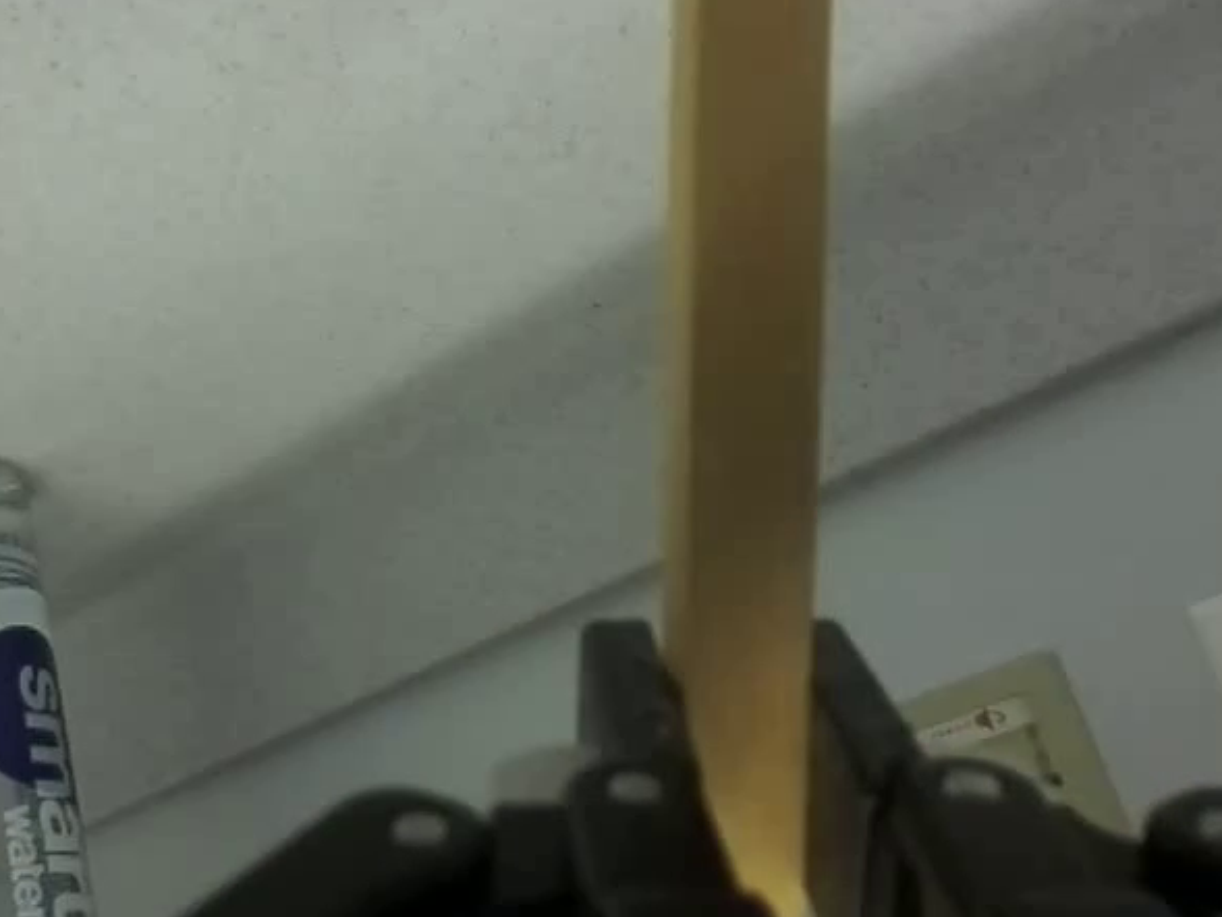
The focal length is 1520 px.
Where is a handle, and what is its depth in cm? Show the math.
Position in the image: (752, 193)
Opposite edges: (668, 362), (822, 366)
Apparent span = sqrt((822 - 668)**2 + (366 - 362)**2) = 154 px
Physical span ~ 1.4 cm
Distance = focal length * physical span / apparent span = 1520 * 1.4 / 154 = 13.8 cm
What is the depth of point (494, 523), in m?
0.622
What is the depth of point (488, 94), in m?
0.462
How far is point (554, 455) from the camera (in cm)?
60.7
